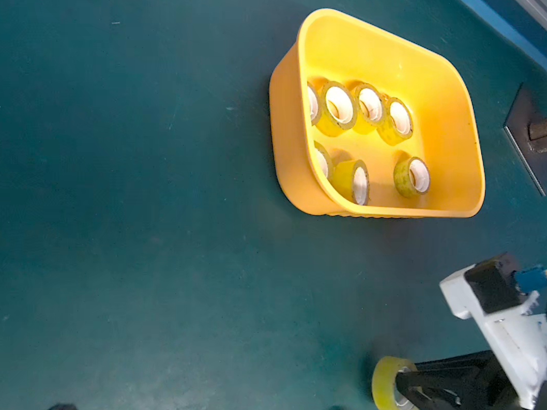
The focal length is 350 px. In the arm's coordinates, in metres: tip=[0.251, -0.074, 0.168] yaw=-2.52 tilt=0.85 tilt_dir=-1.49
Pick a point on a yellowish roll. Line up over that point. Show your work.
Yellowish roll: pixel (394, 129)
Where the gripper would land: (131, 337)
Gap right in the image ≈ 0.254 m
Gap up in the image ≈ 0.185 m
Image right, in the arm's axes = (cos(yaw), sin(yaw)) = (cos(-2.52), sin(-2.52)) = (-0.813, -0.582)
Image up, in the arm's axes = (-sin(yaw), cos(yaw)) = (0.582, -0.813)
Move = gap right * image right + gap up * image up = 0.254 * (-0.813, -0.582) + 0.185 * (0.582, -0.813) = (-0.099, -0.298) m
New position = tip + move = (0.251, -0.074) + (-0.099, -0.298) = (0.152, -0.372) m
Length of the move = sqrt((-0.099)^2 + (-0.298)^2) = 0.314 m
Lined up before moving (within 0.02 m)? 0.314 >= 0.02, so no
